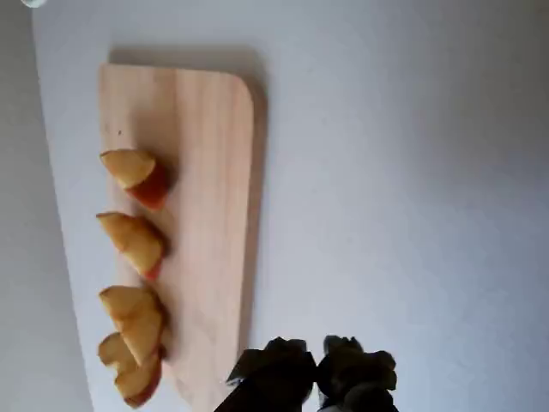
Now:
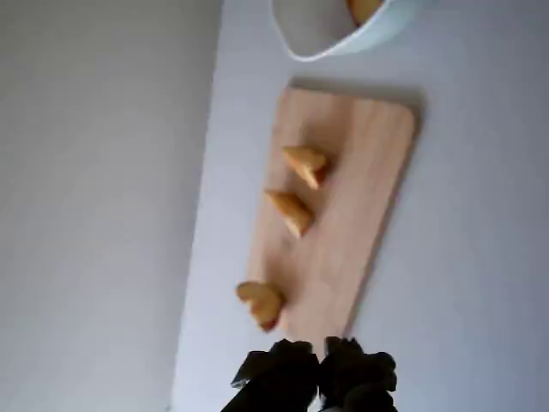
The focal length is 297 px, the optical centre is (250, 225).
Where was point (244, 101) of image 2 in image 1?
[68, 92]
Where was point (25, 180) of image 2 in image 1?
out of view
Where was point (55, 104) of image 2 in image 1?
out of view
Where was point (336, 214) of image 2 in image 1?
[193, 238]
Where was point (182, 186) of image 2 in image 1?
[33, 213]
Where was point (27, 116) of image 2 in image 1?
out of view
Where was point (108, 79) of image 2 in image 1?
out of view
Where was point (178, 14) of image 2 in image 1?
out of view
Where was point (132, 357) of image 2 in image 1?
out of view
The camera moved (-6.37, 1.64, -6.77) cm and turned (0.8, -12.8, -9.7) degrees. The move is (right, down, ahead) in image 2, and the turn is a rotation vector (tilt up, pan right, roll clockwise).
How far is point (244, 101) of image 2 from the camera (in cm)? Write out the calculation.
Match in image 1: (68, 92)
Lens distortion: small
Without the rotation = (68, 92) rotated by (-0.8, 12.8, 9.7) degrees = (171, 88)
Shift in x = 171 − 244 = -73 px
Pixels from centre = 171 − 250 = -79 px
Depth = (focal length × move right − pixels from centre × move ahead) / shift = (297 × (-6.37) − (-79) × (-6.77)) / (-73) = (-1891.89 − 534.83) / (-73) = -2426.72 / (-73) = 33.2 cm
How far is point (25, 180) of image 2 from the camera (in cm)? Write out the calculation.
Match in image 1: out of view, so can't triangulate
Estimated depth ≈ 38.4 cm
